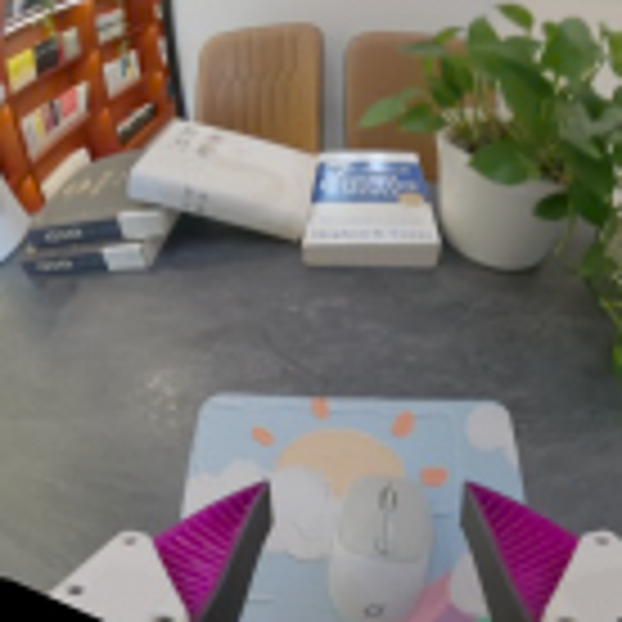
From the viewpoint of this photo, the spot at pixel x=322, y=529 is 24.1 centimeters away.
From the viewpoint of this photo, the spot at pixel x=308, y=322 is 36.6 centimeters away.
From the viewpoint of this photo, the spot at pixel x=241, y=471 is 27.4 centimeters away.
From the viewpoint of this photo, the spot at pixel x=421, y=313 is 36.4 centimeters away.
From the viewpoint of this photo, the spot at pixel x=87, y=520 is 24.9 centimeters away.
From the viewpoint of this photo, the spot at pixel x=263, y=169 is 45.6 centimeters away.
Looking through the camera, the spot at pixel x=615, y=254 is about 28.4 centimeters away.
